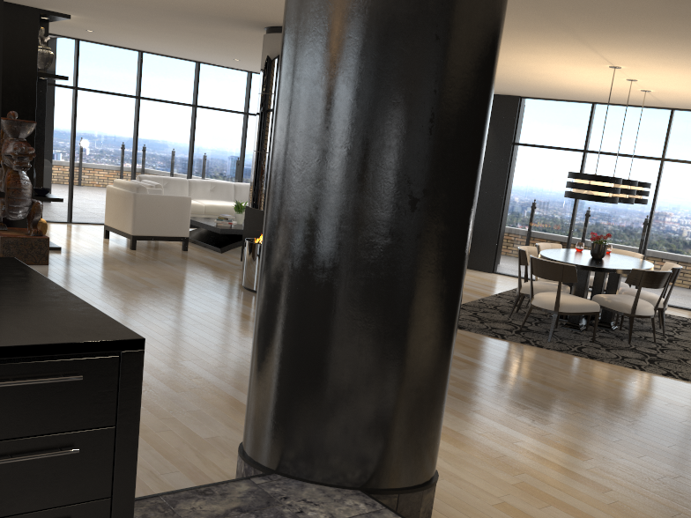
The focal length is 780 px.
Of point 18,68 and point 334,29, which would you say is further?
point 18,68

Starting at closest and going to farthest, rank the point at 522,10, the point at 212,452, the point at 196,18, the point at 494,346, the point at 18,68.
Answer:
the point at 212,452 < the point at 522,10 < the point at 494,346 < the point at 196,18 < the point at 18,68

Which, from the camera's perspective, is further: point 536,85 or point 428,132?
point 536,85

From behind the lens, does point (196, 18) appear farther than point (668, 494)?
Yes

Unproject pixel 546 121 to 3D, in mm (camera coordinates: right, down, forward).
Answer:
(3026, -2068, 11901)

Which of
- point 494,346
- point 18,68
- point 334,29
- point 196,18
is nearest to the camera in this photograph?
point 334,29

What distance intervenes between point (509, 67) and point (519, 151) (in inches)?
133

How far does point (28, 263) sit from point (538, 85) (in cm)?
659

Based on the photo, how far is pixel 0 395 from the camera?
1805 mm

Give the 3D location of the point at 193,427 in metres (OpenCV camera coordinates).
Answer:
(-0.85, 0.94, 4.29)

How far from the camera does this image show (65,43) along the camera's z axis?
38.7 feet

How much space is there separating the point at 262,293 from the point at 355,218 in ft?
1.84

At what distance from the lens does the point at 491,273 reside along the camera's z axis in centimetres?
1234

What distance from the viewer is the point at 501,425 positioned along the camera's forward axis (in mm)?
4941

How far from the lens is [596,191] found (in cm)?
775

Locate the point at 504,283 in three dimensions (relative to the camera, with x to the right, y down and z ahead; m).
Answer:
(2.35, 0.36, 11.44)

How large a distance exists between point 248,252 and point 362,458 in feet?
17.8

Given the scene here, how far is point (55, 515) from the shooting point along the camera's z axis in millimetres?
1936

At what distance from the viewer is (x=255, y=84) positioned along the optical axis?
13.8m

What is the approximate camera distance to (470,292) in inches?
400

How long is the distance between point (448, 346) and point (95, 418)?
5.55ft

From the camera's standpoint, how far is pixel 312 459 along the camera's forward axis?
10.6 feet

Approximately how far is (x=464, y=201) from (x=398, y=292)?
45 centimetres
